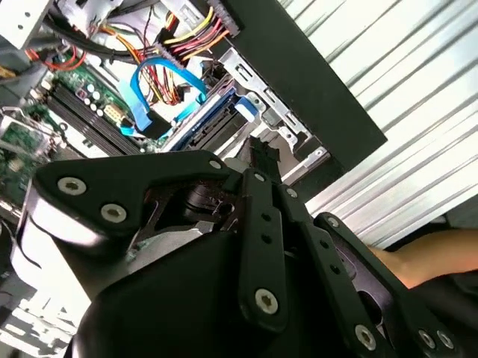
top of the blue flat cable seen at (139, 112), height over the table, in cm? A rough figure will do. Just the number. 22
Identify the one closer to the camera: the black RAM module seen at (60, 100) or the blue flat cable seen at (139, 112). blue flat cable
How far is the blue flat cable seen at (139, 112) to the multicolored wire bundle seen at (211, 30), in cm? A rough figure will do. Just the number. 6
